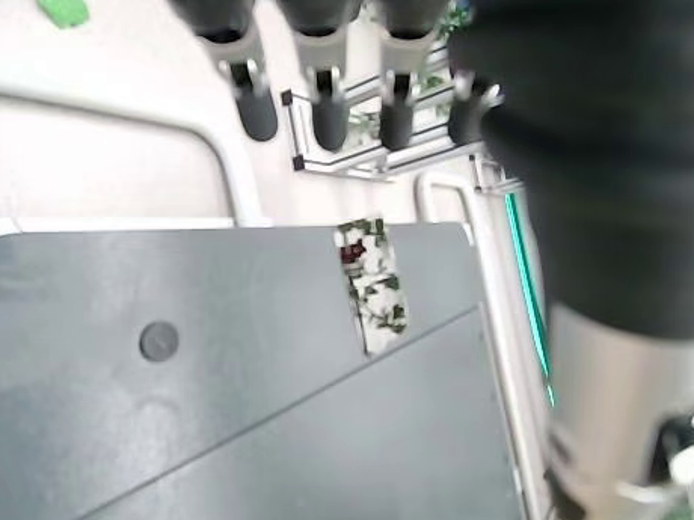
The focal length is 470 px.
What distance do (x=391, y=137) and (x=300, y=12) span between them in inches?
4.07

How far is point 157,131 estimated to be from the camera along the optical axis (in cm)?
86.3

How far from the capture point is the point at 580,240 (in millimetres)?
63

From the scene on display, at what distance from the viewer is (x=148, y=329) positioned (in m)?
0.272

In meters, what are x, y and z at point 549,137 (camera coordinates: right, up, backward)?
(0.027, 0.016, -0.061)

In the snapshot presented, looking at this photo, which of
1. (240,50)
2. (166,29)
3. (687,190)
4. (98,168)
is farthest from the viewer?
(166,29)

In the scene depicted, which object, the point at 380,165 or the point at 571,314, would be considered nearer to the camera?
the point at 571,314

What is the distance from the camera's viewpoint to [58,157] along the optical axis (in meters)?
0.715

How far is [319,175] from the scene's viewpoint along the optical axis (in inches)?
47.97

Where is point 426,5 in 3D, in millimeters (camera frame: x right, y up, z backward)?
(16, 50, -93)

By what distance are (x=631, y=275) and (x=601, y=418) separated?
0.028 m

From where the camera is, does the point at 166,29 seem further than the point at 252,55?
Yes

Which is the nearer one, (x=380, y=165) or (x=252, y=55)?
(x=252, y=55)

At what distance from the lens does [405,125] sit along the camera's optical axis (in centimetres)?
18.6

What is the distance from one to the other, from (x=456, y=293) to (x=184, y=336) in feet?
1.468

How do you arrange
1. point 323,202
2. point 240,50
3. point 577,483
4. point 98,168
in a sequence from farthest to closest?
1. point 323,202
2. point 98,168
3. point 240,50
4. point 577,483

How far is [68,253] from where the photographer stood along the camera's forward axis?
0.809 feet

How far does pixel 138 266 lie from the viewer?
0.275 meters

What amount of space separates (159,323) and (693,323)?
0.266 metres

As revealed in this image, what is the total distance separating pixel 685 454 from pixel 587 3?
70 mm

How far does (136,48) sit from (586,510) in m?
0.986

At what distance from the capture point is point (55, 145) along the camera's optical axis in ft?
2.347

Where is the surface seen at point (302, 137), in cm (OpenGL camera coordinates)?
(-10.6, 29.8, -117.5)
